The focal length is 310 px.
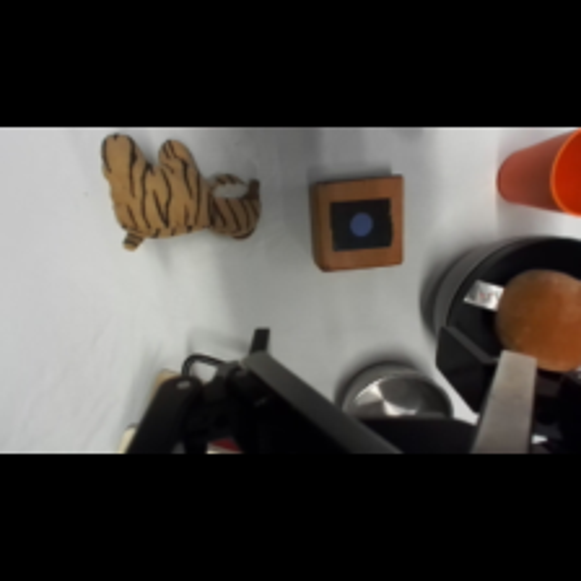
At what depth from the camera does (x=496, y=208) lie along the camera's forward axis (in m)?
0.360

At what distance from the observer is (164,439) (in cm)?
7.9

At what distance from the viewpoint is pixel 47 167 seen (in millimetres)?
308

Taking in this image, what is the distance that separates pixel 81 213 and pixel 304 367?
299 mm

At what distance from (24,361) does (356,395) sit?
15.15 inches

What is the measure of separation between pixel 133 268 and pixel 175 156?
0.433 ft

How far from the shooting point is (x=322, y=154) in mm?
328

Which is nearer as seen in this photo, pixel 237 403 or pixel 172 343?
pixel 237 403

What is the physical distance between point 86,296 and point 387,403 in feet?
1.262

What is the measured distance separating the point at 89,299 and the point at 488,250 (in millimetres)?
427

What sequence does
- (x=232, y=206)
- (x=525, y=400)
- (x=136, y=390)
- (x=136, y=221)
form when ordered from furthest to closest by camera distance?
(x=136, y=390)
(x=232, y=206)
(x=136, y=221)
(x=525, y=400)

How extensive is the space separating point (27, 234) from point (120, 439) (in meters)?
0.263

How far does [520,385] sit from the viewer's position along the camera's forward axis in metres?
0.093

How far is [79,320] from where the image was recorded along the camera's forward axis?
1.157ft

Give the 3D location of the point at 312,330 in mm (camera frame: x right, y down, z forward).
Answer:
(25, 44, 381)

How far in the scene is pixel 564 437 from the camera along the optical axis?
102 millimetres

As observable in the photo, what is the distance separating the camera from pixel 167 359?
37.4 cm

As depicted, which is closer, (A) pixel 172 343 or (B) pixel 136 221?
(B) pixel 136 221

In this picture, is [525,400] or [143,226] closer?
[525,400]

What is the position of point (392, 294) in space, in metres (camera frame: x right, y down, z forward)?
(0.122, 0.000, 0.377)

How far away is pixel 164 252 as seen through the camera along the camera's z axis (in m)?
0.341

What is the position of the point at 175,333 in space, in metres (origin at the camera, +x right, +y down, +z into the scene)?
(-0.136, 0.046, 0.367)

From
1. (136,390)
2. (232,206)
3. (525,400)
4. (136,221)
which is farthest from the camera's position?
(136,390)
